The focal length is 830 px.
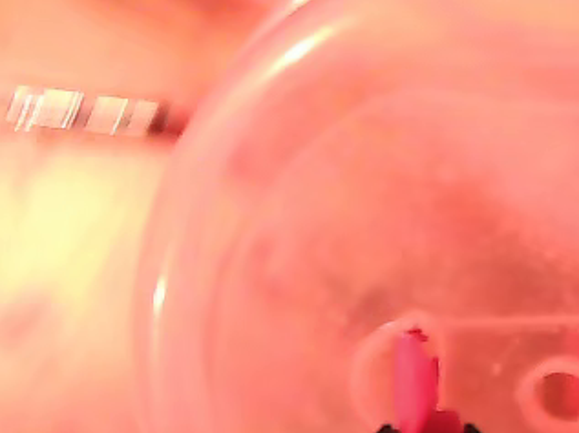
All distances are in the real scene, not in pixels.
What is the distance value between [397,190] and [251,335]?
4.8cm

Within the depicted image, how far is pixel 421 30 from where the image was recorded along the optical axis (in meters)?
0.188

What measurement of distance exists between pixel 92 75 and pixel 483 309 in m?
0.374

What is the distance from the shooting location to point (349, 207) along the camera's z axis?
19.2 centimetres

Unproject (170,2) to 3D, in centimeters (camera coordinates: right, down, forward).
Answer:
(-6.6, -12.2, 50.5)

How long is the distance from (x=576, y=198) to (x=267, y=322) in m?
0.076

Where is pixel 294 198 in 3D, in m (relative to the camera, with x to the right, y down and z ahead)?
(0.001, -0.004, 0.195)

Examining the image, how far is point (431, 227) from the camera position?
0.610 ft

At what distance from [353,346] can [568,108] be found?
0.073 meters

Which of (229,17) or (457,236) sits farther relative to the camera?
(229,17)

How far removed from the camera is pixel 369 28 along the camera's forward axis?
0.190 meters

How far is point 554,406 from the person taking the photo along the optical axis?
16.8 centimetres

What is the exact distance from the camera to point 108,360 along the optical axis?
446 mm

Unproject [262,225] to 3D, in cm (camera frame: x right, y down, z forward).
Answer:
(-0.6, 0.2, 19.7)

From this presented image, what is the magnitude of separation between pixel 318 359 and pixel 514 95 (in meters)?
0.075

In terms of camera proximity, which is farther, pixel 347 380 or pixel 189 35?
pixel 189 35

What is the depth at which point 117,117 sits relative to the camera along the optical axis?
48.8cm

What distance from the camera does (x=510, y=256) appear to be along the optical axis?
0.590 feet

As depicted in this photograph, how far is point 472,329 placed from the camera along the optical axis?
0.587 ft

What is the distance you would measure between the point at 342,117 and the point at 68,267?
0.312 meters

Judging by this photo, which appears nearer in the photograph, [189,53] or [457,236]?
[457,236]
